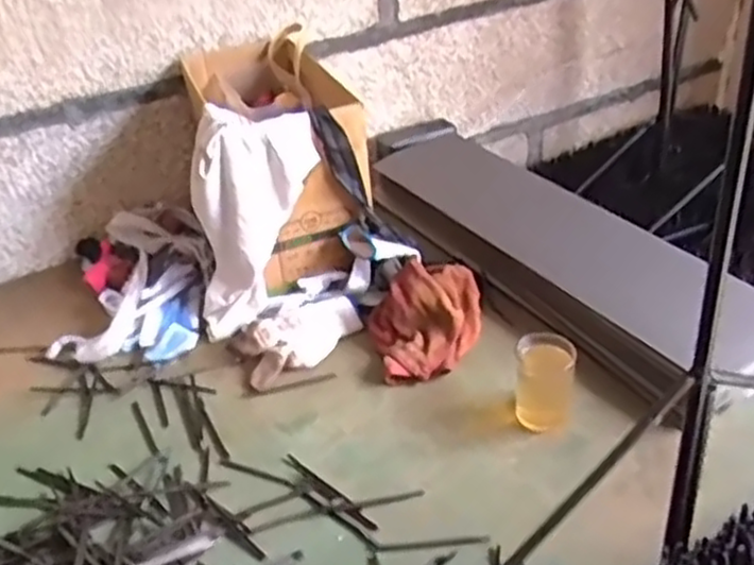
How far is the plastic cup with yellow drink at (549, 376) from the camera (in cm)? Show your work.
Endpoints: (546, 332), (544, 431)
Real span ≈ 9.9 cm
Apparent span = √((546 − 544)² + (431 − 332)²) = 99 px
Focal length ≈ 770 px
Distance = focal length × real span / apparent span = 770 × 9.9 / 99 = 77.0 cm
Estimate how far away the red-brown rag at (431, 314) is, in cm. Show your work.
Endpoints: (414, 258), (414, 382)
Real span ≈ 14.1 cm
Apparent span = 382 − 258 = 124 px
Distance = focal length × real span / apparent span = 770 × 14.1 / 124 = 87.6 cm
